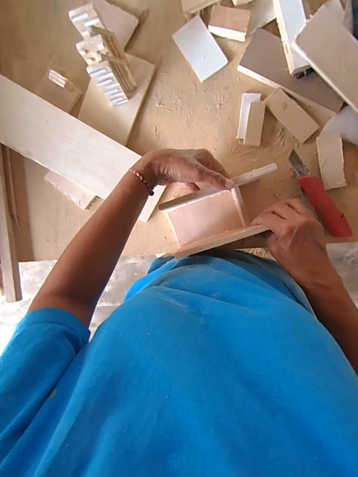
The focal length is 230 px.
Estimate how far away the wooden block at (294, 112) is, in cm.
38.1
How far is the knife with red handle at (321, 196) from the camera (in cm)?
38.4
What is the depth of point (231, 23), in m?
0.358
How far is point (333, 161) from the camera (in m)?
0.372
